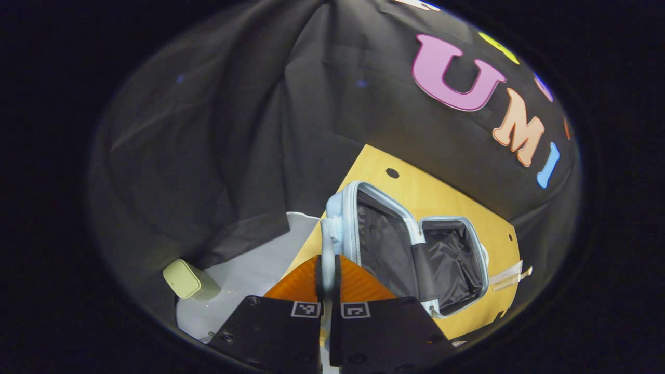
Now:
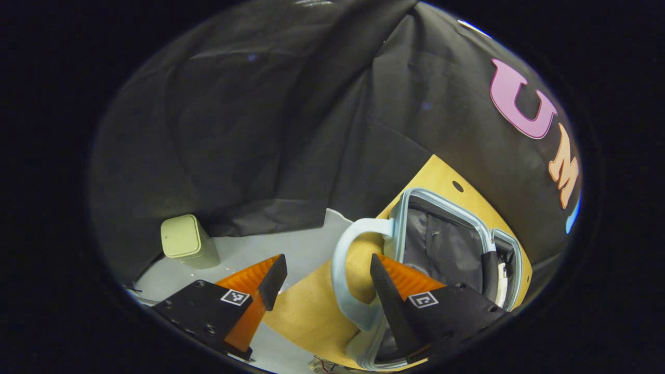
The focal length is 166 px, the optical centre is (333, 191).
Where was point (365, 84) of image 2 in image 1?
[283, 96]
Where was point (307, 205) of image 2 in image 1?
[269, 217]
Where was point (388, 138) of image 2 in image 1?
[318, 140]
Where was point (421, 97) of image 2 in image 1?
[340, 95]
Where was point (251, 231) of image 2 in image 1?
[232, 254]
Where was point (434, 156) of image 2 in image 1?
[366, 145]
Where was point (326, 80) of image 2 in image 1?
[242, 107]
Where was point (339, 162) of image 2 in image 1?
[281, 172]
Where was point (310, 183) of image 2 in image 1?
[262, 198]
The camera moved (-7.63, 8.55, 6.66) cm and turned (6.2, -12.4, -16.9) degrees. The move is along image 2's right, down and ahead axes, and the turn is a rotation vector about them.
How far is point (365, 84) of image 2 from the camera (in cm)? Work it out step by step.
Match in image 1: (283, 96)
Lens distortion: too large to triangulate
Estimated depth ≈ 47.9 cm
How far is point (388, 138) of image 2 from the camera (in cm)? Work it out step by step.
Match in image 1: (318, 140)
Lens distortion: too large to triangulate
Estimated depth ≈ 61.0 cm
